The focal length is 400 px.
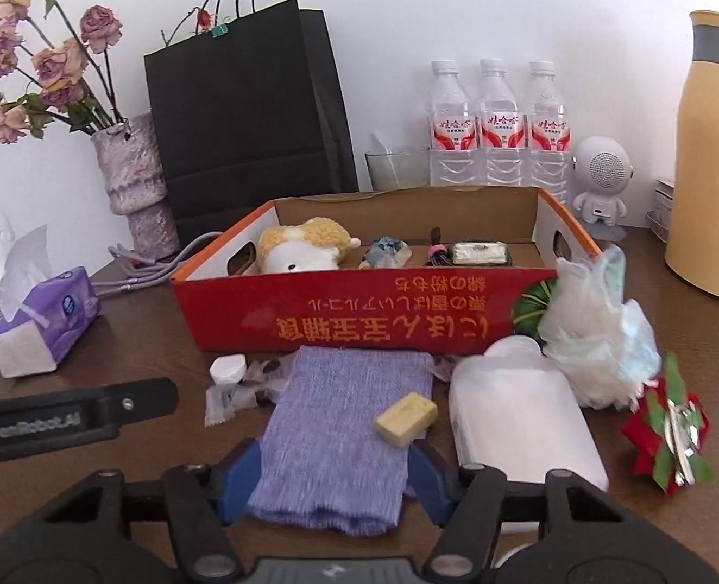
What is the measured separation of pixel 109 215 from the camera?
2.264 ft

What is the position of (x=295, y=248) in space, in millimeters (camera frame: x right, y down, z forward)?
(-60, -41, 379)

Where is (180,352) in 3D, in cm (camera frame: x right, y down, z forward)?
(-16.2, 5.2, 33.8)

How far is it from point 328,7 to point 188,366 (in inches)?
19.70

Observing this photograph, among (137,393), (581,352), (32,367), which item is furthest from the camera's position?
(32,367)

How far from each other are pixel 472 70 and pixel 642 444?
47.5 cm

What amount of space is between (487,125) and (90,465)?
0.54 meters

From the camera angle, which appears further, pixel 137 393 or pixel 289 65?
pixel 289 65

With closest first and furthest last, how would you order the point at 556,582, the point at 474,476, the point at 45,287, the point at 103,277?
1. the point at 556,582
2. the point at 474,476
3. the point at 45,287
4. the point at 103,277

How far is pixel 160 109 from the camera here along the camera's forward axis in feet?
1.57

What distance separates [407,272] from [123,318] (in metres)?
0.36

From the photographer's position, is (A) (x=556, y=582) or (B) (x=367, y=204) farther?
(B) (x=367, y=204)

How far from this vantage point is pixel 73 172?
0.66 m

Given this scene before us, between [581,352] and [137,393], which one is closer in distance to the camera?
[137,393]

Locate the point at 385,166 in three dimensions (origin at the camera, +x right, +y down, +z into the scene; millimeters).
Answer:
(35, -164, 511)

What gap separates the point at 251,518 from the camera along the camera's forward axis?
0.18m

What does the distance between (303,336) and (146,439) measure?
0.14 m

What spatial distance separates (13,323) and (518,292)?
475 mm

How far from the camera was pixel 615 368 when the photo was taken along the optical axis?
0.567 feet

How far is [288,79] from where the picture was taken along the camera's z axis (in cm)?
42.5

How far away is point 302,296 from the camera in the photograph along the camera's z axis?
282 millimetres

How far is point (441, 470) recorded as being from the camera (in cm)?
9.5

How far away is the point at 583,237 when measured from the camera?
0.28 meters
